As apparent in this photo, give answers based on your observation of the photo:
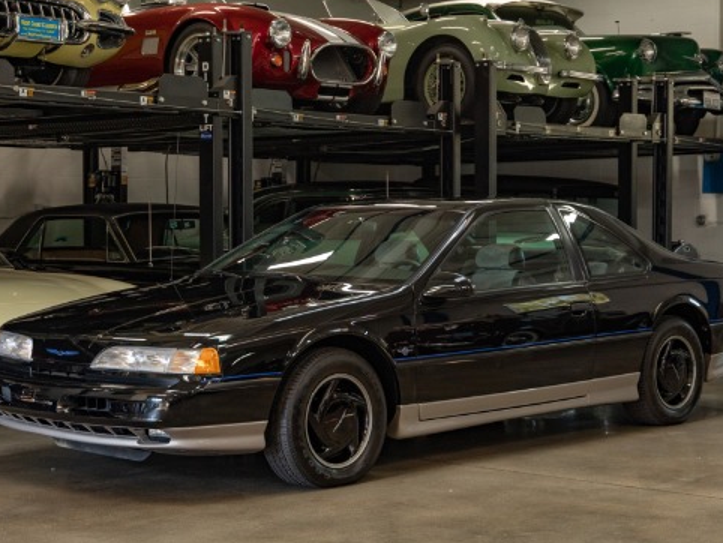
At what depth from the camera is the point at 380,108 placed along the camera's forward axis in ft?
37.6

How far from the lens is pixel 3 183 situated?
1482 centimetres

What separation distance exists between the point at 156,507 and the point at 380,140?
6514mm

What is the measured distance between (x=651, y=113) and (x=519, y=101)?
1823mm

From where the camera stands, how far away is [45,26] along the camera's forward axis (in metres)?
8.01

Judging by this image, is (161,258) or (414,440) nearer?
(414,440)

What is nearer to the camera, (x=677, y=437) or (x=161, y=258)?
(x=677, y=437)

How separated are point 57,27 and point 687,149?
7987mm

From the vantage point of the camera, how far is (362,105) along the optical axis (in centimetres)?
1047

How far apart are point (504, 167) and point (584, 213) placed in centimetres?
997

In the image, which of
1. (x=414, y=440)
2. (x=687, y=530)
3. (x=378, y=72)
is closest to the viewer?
(x=687, y=530)

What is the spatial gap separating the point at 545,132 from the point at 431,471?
5358 millimetres

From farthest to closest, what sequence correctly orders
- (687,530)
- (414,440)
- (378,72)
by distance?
(378,72) > (414,440) > (687,530)

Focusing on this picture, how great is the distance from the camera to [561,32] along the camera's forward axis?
11.7 metres

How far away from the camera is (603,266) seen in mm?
7285

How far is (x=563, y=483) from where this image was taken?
613 centimetres

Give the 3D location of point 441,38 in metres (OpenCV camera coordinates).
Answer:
(0.65, -1.90, 10.99)

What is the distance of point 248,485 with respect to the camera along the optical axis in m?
6.08

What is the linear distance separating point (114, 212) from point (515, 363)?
203 inches

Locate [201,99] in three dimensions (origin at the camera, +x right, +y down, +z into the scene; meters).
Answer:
(-1.02, -1.09, 8.56)

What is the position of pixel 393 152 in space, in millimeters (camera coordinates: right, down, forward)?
(328, -1211, 13673)

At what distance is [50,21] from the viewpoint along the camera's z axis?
316 inches

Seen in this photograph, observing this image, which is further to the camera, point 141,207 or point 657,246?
point 141,207
